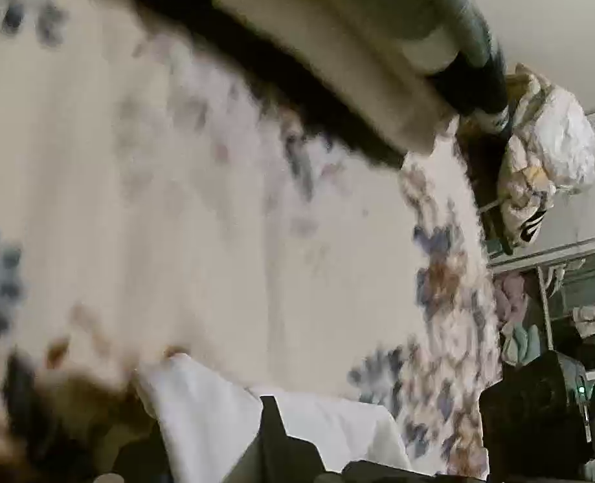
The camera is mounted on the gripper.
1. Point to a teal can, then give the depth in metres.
I don't see any teal can in this image.
2. Can you see the matt floral fabric bedspread? (yes/no)
yes
3. What depth would a depth sensor at the camera report for point (415, 386)? No need to be exact.
About 0.30 m from the camera.
